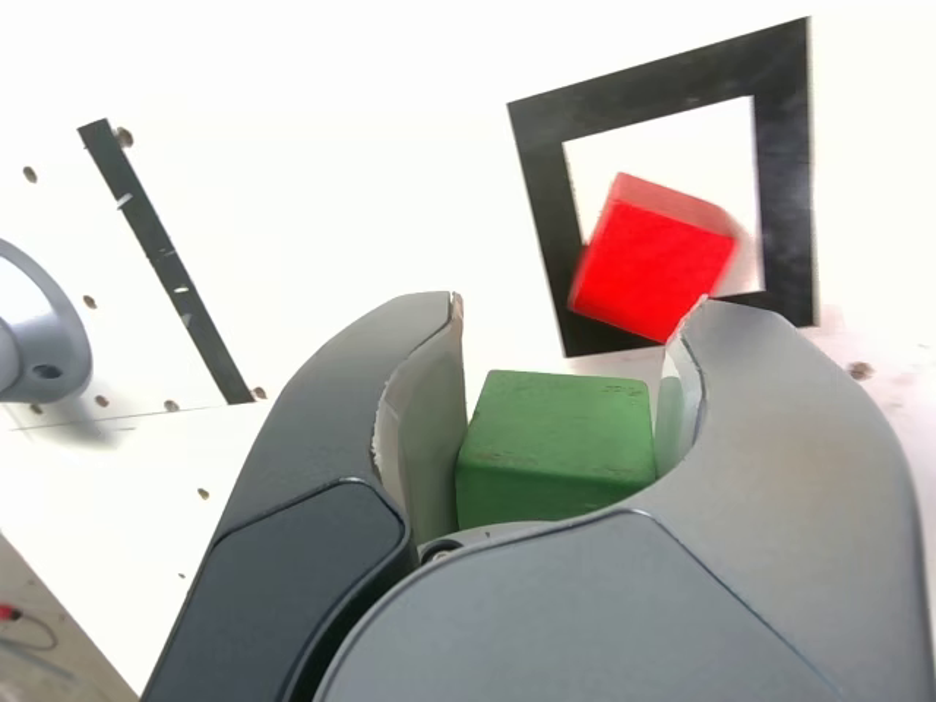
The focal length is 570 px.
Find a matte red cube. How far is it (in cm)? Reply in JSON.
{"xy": [658, 255], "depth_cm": 17.7}
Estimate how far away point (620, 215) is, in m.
0.17
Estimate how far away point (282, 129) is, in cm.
23.0
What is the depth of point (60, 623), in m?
2.14
